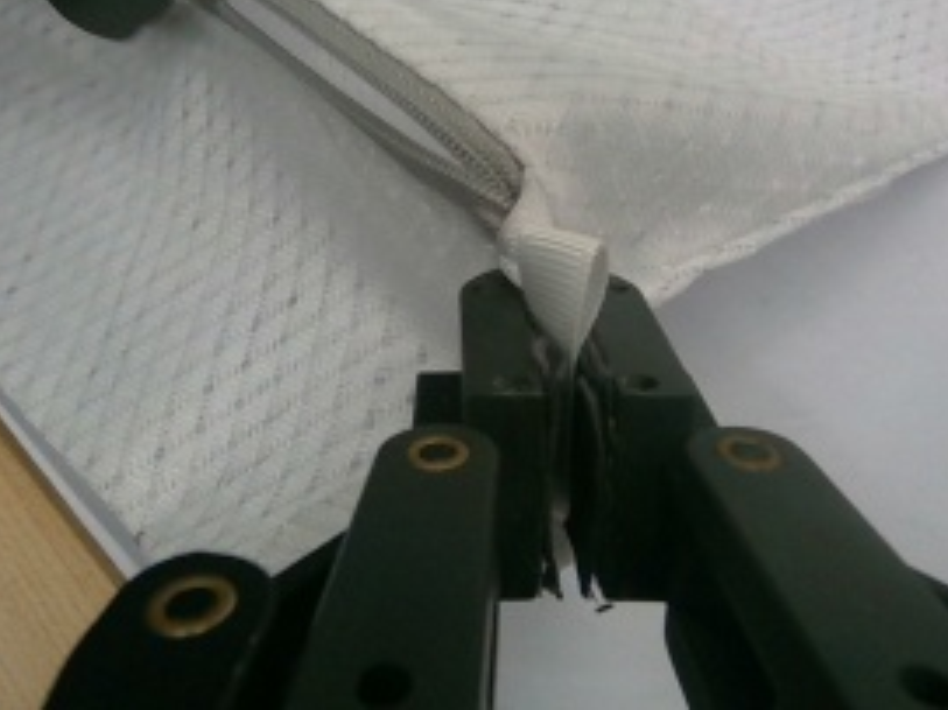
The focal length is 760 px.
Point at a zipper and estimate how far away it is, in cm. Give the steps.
Pixel: (400, 106)
Edges: (337, 102), (378, 50)
Size in pixels = sqrt((378 - 337)**2 + (102 - 50)**2) = 66 px
Physical size ~ 1.3 cm
Distance = focal length * physical size / size in pixels = 760 * 1.3 / 66 = 15.0 cm
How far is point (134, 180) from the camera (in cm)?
16.9
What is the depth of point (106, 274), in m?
0.159
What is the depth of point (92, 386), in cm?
14.2
